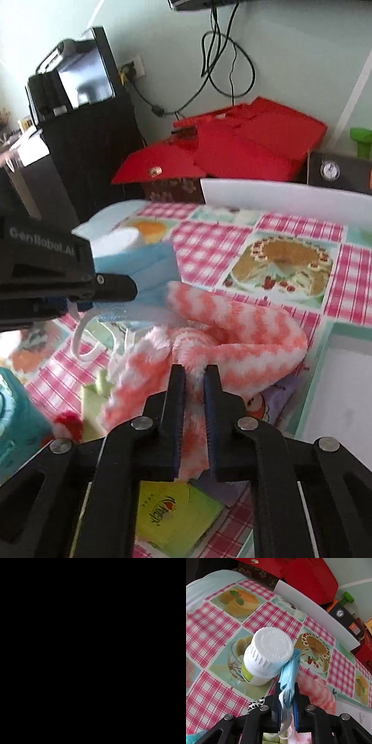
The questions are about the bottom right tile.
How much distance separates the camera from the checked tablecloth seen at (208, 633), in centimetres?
About 19.6 centimetres
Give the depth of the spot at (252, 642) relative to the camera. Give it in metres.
About 0.125 metres
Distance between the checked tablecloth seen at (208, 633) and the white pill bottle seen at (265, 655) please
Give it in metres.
About 0.158 metres
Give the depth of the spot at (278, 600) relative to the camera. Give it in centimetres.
About 32.7 centimetres
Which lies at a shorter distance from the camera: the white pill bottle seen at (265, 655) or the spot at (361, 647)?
The white pill bottle seen at (265, 655)
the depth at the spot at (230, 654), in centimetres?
About 20.2 centimetres
